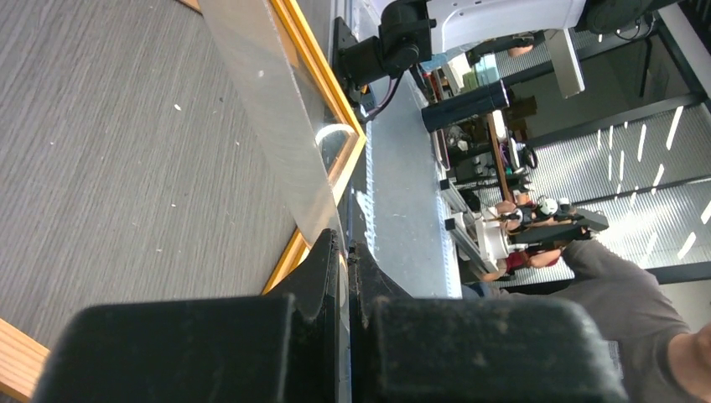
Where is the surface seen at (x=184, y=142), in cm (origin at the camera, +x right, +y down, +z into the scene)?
(-13.3, -4.7, 28.2)

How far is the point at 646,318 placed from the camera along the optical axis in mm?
890

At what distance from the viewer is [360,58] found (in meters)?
0.55

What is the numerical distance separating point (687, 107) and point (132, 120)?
16.135 ft

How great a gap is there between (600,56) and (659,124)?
4.117 feet

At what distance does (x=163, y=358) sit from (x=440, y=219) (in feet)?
2.85

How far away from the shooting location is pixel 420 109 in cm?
95.7

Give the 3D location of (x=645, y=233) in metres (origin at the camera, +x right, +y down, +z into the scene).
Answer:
(2.810, 0.304, 3.472)

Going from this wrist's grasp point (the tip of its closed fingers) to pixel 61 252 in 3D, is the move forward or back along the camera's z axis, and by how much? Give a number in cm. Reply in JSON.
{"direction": "forward", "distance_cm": 4.5}

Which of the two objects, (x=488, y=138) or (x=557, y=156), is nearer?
(x=488, y=138)

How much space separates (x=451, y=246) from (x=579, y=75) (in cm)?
57.8

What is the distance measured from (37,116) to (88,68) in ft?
0.16

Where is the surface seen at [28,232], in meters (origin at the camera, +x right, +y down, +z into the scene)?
(-0.167, 0.015, 0.184)

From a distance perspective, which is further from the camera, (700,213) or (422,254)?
(700,213)

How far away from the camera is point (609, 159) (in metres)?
3.75

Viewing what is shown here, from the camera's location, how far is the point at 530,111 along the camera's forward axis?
175.63 inches

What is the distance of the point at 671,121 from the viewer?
3.61 m

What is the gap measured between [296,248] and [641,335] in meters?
0.95

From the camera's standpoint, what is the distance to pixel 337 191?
1.413 feet

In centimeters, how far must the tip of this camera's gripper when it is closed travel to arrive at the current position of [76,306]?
15.9

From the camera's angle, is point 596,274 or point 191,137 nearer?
point 191,137

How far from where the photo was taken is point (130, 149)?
242 mm

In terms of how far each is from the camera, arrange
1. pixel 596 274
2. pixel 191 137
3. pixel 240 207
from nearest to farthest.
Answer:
pixel 191 137, pixel 240 207, pixel 596 274

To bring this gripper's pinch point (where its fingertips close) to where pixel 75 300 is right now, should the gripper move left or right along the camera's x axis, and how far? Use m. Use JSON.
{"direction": "left", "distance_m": 0.148}

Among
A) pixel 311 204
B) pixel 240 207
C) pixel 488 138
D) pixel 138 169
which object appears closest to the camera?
pixel 311 204

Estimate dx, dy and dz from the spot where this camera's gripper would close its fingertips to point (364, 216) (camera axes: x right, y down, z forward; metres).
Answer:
(0.016, 0.001, 0.370)

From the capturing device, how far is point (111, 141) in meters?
0.23
